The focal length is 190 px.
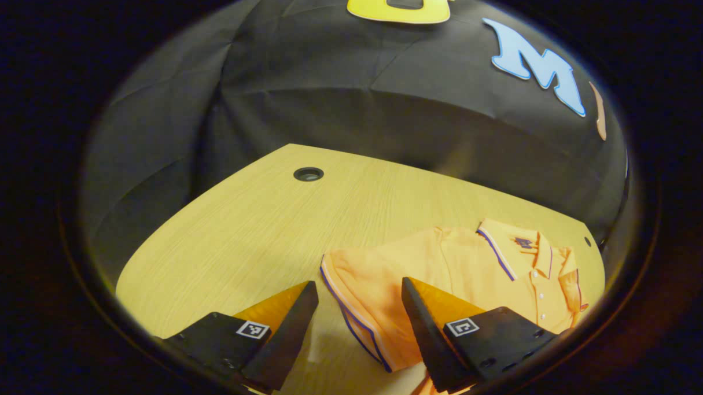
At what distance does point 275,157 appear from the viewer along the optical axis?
0.393 m

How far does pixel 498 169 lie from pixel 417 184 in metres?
0.259

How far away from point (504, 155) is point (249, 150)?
80.3cm

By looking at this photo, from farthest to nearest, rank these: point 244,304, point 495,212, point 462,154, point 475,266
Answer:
point 462,154 → point 495,212 → point 475,266 → point 244,304

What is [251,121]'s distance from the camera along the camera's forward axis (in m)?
0.524

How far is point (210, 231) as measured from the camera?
0.571 feet

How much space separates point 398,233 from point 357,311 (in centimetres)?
11.8

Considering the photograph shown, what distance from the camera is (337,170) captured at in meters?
0.353

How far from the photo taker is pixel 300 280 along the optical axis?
145 mm

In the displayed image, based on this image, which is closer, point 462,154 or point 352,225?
point 352,225

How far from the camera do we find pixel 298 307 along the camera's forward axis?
9.4 centimetres

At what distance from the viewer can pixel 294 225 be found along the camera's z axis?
0.209 metres

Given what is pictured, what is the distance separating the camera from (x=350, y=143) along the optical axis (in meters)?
0.471

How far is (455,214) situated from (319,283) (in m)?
0.231

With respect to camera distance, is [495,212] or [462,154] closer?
[495,212]

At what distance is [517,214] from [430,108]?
341mm

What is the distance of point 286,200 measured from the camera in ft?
0.818

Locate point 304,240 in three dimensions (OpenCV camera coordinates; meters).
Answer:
(-0.051, 0.053, 0.189)

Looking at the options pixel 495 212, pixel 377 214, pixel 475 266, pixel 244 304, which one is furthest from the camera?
pixel 495 212

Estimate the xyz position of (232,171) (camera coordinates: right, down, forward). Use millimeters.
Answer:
(-507, -126, 662)

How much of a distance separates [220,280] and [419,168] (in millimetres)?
468

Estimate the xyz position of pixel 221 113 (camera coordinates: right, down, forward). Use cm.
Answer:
(-53.3, -38.6, 53.8)
